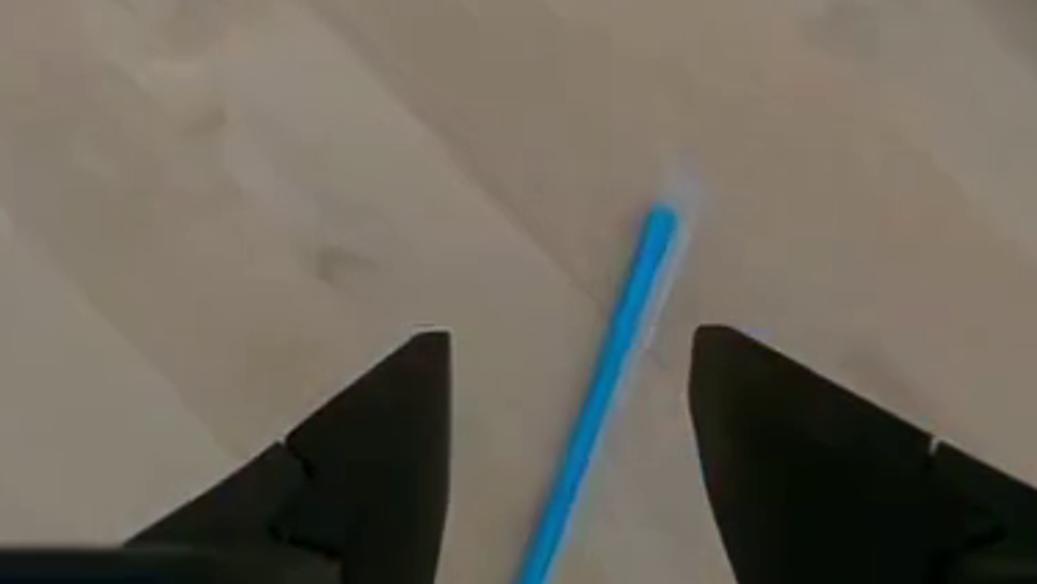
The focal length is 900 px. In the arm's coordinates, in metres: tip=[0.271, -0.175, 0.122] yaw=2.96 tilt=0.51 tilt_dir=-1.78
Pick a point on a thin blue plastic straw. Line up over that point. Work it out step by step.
Thin blue plastic straw: at (595, 399)
Where the gripper would land: (517, 353)
Offset right in the image ≈ 0.019 m
Offset up in the image ≈ -0.012 m
Image right, in the arm's axes = (cos(yaw), sin(yaw)) = (cos(2.96), sin(2.96)) = (-0.984, 0.181)
Image up, in the arm's axes = (-sin(yaw), cos(yaw)) = (-0.181, -0.984)
Move = offset right × image right + offset up × image up = 0.019 × (-0.984, 0.181) + (-0.012) × (-0.181, -0.984) = (-0.017, 0.015) m
Goal = tip + move = (0.271, -0.175) + (-0.017, 0.015) = (0.254, -0.160) m
Distance to move = √((-0.017)² + 0.015²) = 0.023 m
Lined up before moving (within 0.02 m)? 0.023 ≥ 0.02, so no
